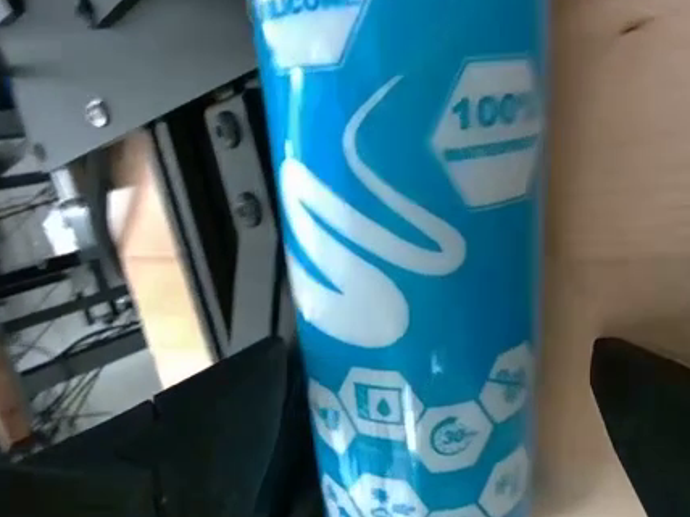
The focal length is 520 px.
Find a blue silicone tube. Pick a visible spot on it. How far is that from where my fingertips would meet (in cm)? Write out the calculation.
Where the fingertips would meet: pixel (423, 360), depth ≈ 11.0 cm
Blue silicone tube: pixel (405, 62), depth ≈ 6.9 cm
Ahead = object depth - fingertip depth = 6.9 - 11.0 = -4.1 cm
Right of the fingertips ≈ -0.6 cm
Down from the fingertips ≈ -4.7 cm
Total distance = √(ahead² + right² + down²) = √((-4.1)² + (-0.6)² + (-4.7)²) = 6.3 cm
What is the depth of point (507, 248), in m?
0.08
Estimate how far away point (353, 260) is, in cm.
7.9
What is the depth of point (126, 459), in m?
0.06
